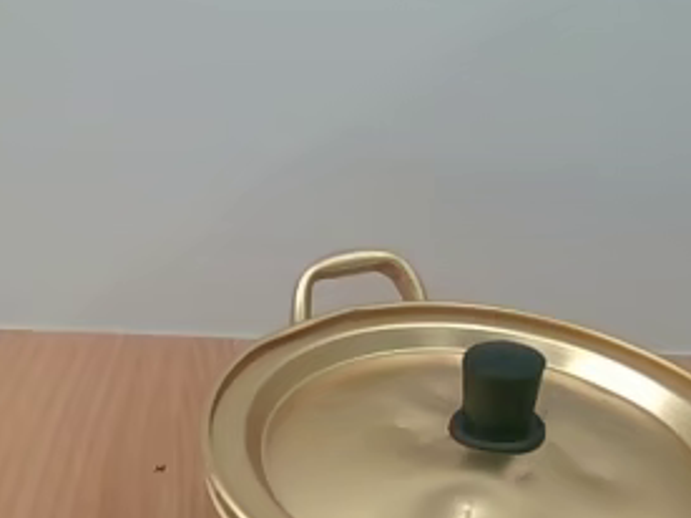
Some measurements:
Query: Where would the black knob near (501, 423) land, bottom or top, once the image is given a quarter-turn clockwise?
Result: bottom
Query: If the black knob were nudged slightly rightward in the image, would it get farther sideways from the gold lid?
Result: no
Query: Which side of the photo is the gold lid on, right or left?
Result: right
